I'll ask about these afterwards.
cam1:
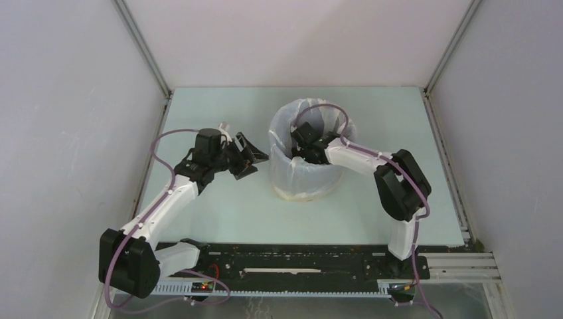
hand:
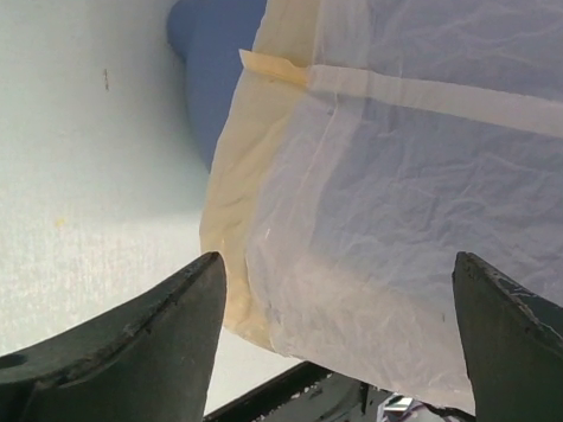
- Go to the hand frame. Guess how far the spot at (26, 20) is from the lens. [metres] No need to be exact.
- 0.23 metres.
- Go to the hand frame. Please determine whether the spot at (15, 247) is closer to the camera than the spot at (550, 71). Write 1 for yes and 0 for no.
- 0
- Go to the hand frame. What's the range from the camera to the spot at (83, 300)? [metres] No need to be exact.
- 0.29 metres or so.
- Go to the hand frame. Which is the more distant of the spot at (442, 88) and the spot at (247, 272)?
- My answer is the spot at (247, 272).
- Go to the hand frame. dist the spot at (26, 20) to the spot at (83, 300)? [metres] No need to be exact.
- Somewhere around 0.14 metres.
